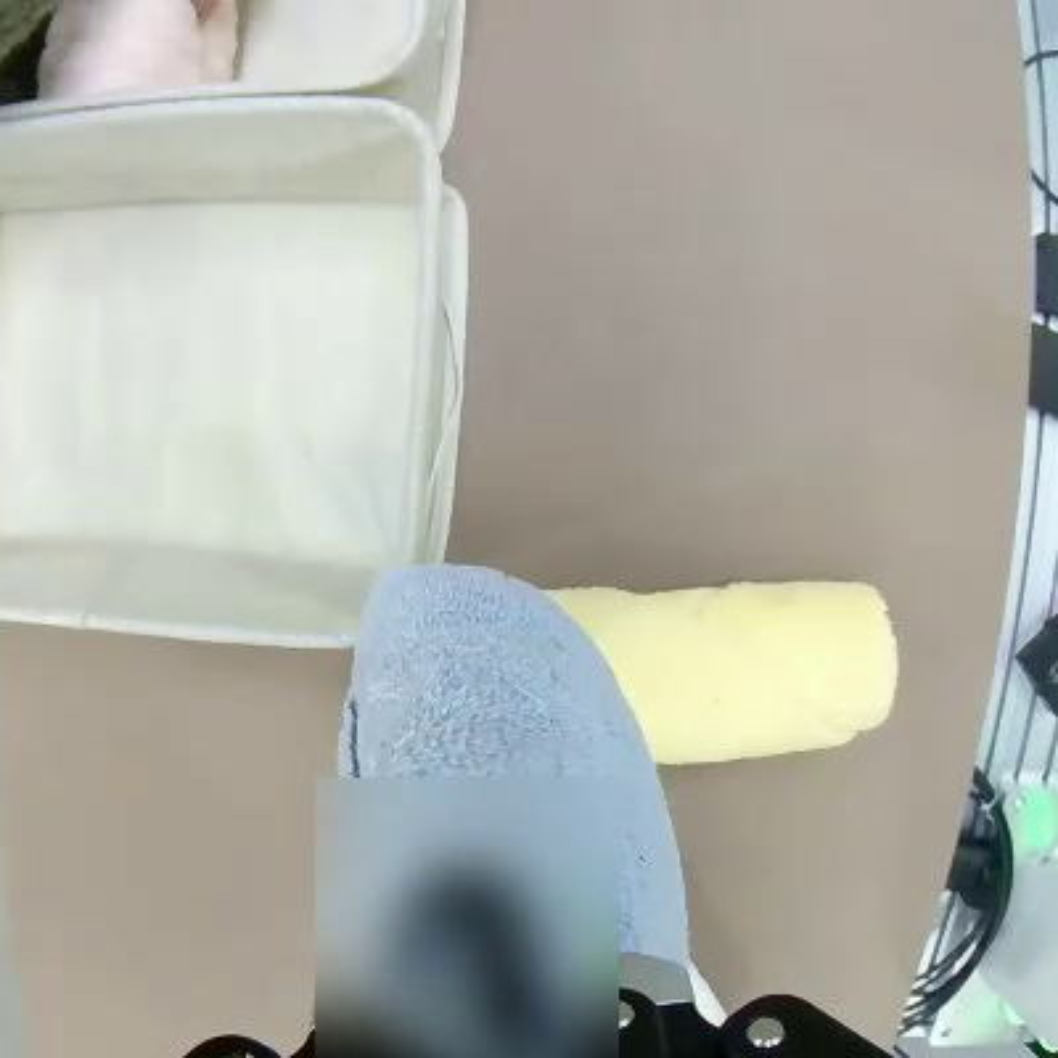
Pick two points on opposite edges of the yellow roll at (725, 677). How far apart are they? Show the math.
Actual size ≈ 8.1 cm
Endpoints: (723, 587), (728, 757)
Apparent size = √((728 - 723)² + (757 - 587)²) = 170 px
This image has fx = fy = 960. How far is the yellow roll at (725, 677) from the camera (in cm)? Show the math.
Depth = focal length · actual size / apparent size = 960 · 8.1 / 170 = 45.7 cm
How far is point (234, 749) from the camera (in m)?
0.546
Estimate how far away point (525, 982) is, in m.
0.091
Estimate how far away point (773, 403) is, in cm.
46.5
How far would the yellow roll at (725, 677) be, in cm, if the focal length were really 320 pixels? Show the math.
Depth = focal length · actual size / apparent size = 320 · 8.1 / 170 = 15.2 cm
